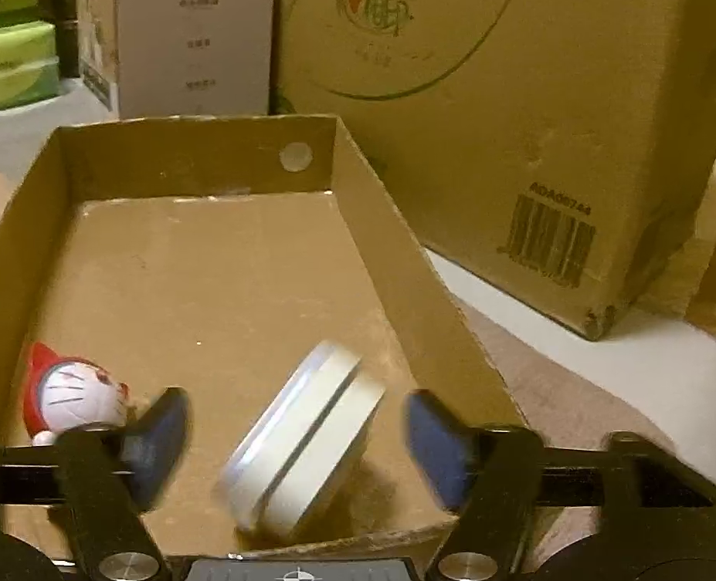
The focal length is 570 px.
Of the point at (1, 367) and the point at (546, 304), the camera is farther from the point at (546, 304).
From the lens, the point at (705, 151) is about 0.384 m away.
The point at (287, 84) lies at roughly 0.453 m from the camera.
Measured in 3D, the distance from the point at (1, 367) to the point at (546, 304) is 0.310 m.
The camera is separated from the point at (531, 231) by 0.339 m.
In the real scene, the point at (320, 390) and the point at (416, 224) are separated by 0.278 m, point to point.
